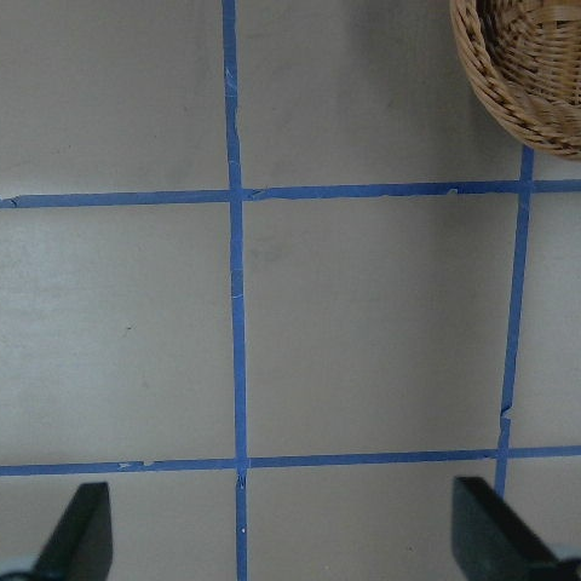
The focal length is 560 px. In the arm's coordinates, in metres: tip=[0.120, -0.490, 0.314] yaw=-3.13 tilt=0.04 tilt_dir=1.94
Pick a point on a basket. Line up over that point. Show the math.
Basket: at (541, 59)
Spot straight below the gripper: (245, 302)
Error right in the picture ≈ 0.226 m
Error up in the picture ≈ 0.186 m
Picture right, in the arm's axes = (cos(yaw), sin(yaw)) = (cos(-3.13), sin(-3.13)) = (-1.000, -0.012)
Picture up, in the arm's axes = (-sin(yaw), cos(yaw)) = (0.012, -1.000)
Move = error right × picture right + error up × picture up = 0.226 × (-1.000, -0.012) + 0.186 × (0.012, -1.000) = (-0.224, -0.189) m
Goal = tip + move = (0.120, -0.490) + (-0.224, -0.189) = (-0.104, -0.679) m
Distance to move = √((-0.224)² + (-0.189)²) = 0.293 m
Lined up before the move (within 0.02 m)? 0.293 ≥ 0.02, so no
